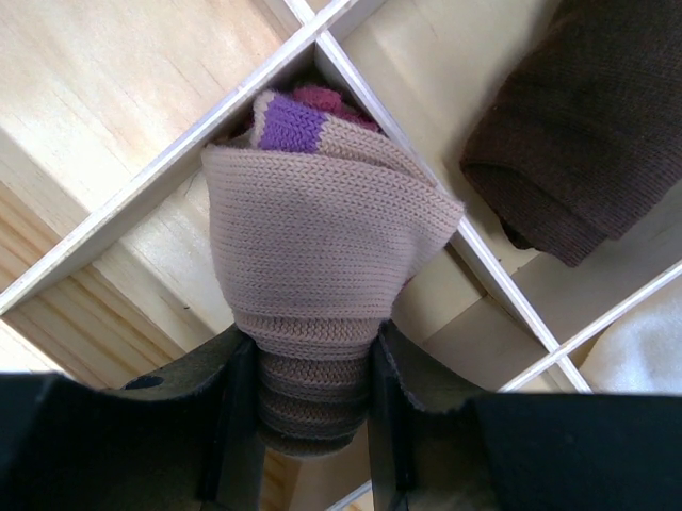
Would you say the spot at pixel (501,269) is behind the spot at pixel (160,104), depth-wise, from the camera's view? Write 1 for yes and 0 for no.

0

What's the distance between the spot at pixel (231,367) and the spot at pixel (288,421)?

Close to 3.1 centimetres.

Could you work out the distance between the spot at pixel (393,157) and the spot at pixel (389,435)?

Around 6.0 centimetres.

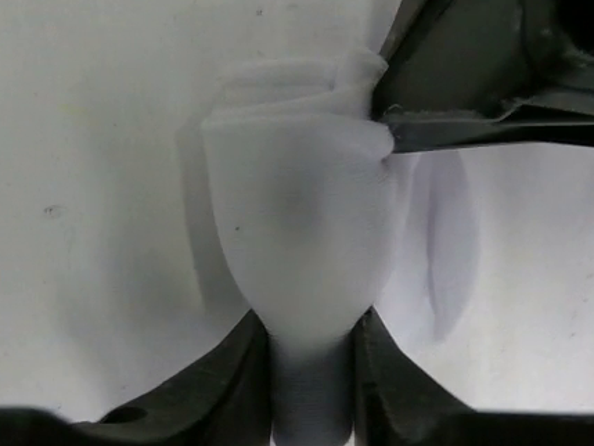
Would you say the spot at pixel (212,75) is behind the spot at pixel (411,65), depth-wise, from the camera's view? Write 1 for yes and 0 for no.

1

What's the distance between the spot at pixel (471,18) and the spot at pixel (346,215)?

Close to 4.2 centimetres.

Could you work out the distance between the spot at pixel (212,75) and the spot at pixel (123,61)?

Around 2.0 centimetres.

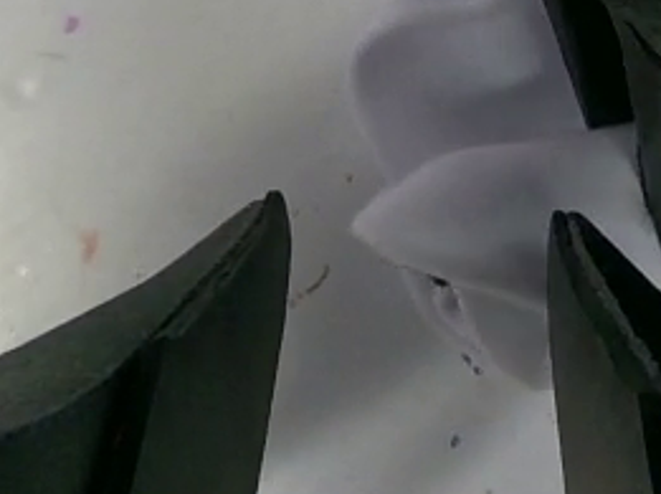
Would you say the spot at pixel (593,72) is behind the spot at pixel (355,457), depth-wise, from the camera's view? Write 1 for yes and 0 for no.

0

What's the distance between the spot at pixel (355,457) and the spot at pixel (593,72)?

Close to 9.0 centimetres.

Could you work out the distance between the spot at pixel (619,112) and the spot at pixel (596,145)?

Around 1.4 centimetres.

